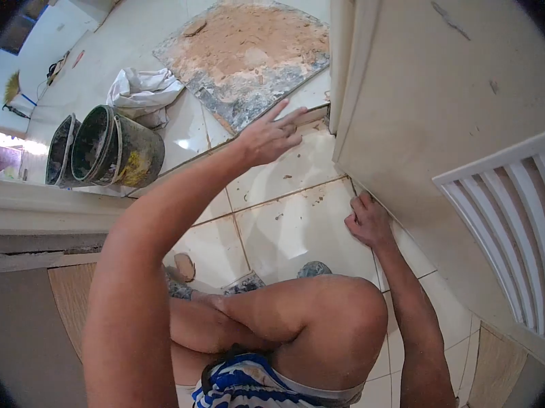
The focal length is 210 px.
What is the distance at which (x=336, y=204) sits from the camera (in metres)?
0.473

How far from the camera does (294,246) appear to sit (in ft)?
1.602

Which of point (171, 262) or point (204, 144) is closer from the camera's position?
point (204, 144)

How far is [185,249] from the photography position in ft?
1.794

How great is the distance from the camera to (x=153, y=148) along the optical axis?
17.80 inches

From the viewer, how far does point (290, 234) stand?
1.618 feet

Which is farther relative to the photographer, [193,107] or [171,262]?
[171,262]

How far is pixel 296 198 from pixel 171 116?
1.339 feet

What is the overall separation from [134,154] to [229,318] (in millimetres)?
423

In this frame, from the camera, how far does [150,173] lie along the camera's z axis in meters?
0.463

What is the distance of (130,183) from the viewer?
1.428 feet

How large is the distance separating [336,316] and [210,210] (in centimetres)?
40.8

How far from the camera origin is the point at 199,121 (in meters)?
0.481

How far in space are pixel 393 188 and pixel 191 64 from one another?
24.98 inches

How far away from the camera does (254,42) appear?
0.448 meters

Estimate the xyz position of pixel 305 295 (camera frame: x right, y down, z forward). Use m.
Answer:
(0.051, 0.141, 0.299)

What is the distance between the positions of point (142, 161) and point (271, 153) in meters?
0.307

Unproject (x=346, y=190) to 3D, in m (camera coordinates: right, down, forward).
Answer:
(0.173, -0.032, 0.469)

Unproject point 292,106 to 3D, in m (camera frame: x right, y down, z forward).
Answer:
(0.045, -0.221, 0.434)

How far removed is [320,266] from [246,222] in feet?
0.694
